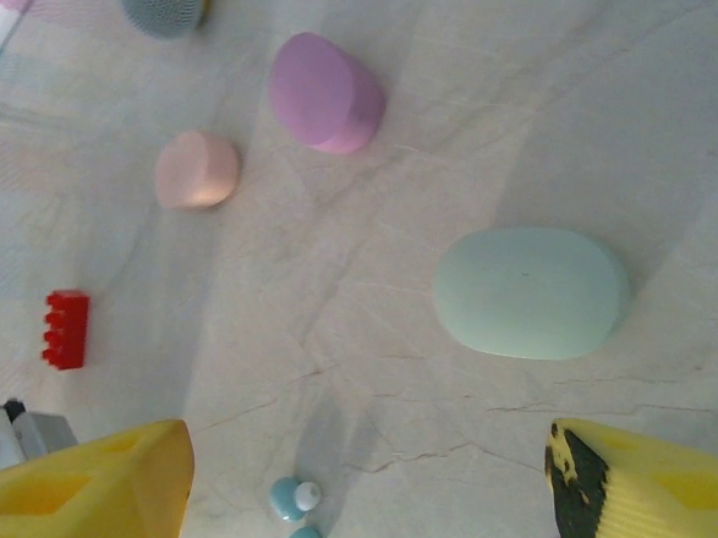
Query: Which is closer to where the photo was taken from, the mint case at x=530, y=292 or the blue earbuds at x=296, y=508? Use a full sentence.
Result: Of the mint case at x=530, y=292 and the blue earbuds at x=296, y=508, the lower depth value goes to the mint case.
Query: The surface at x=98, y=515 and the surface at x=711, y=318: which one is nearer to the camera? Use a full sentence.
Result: Out of the surface at x=98, y=515 and the surface at x=711, y=318, closest to the camera is the surface at x=98, y=515.
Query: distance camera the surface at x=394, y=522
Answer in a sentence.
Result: The distance between the camera and the surface at x=394, y=522 comes out to 206 mm.
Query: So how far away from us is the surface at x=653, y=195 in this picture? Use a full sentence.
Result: The camera sees the surface at x=653, y=195 at a depth of 146 mm.
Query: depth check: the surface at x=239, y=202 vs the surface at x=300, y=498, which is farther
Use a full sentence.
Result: Between the surface at x=239, y=202 and the surface at x=300, y=498, the greater distance from the camera belongs to the surface at x=239, y=202.
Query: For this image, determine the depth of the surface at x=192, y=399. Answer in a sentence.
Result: The distance between the camera and the surface at x=192, y=399 comes out to 307 mm.
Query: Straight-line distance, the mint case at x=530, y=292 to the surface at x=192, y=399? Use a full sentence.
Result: distance from the mint case at x=530, y=292 to the surface at x=192, y=399 is roughly 239 mm
